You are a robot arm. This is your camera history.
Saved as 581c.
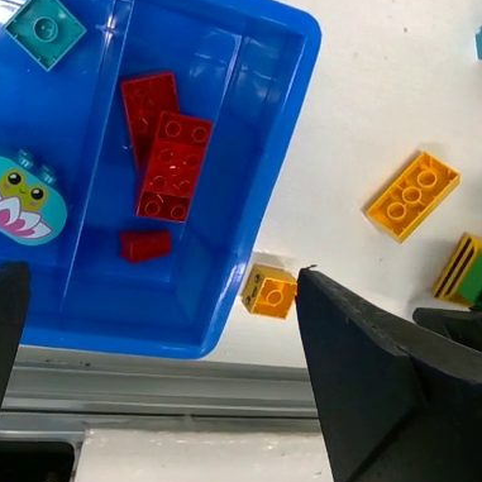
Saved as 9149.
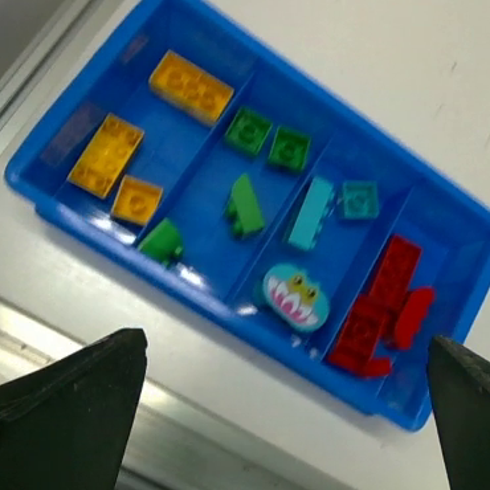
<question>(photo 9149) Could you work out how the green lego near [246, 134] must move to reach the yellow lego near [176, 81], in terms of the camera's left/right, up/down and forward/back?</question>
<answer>5.8 cm to the left, then 4.2 cm up, then 1.3 cm back</answer>
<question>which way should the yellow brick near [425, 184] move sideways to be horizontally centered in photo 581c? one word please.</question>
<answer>left</answer>
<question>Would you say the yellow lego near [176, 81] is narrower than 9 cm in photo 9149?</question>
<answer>yes</answer>
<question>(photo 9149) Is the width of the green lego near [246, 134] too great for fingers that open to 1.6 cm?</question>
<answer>yes</answer>
